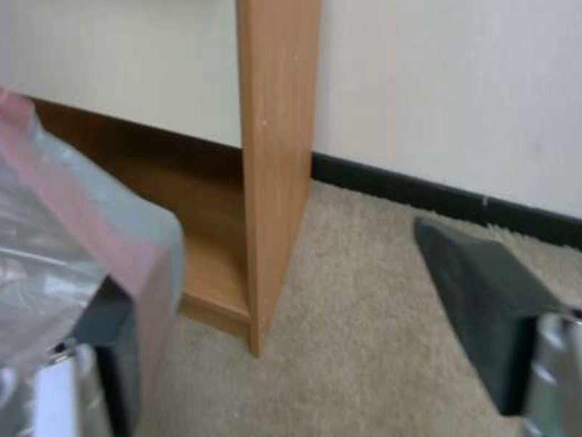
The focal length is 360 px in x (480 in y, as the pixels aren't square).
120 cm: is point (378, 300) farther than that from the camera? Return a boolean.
False
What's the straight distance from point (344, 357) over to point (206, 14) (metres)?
Close to 0.416 m.
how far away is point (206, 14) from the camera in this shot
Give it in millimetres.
Roughly 317 mm from the viewpoint.
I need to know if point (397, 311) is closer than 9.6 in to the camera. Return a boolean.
False
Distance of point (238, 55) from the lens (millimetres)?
329 mm.
